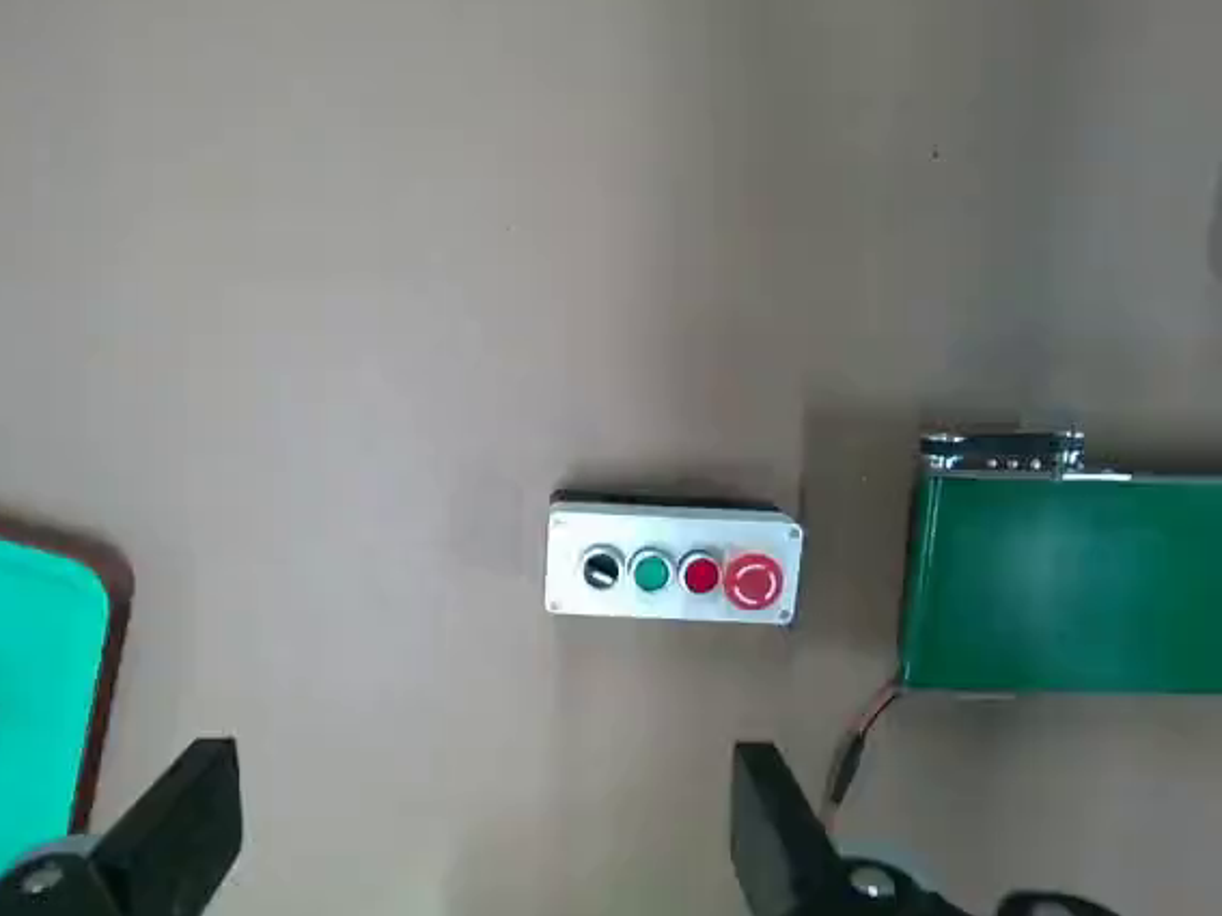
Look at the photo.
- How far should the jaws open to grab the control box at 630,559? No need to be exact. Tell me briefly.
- Edge to edge, the control box at 630,559 spans 8 cm.
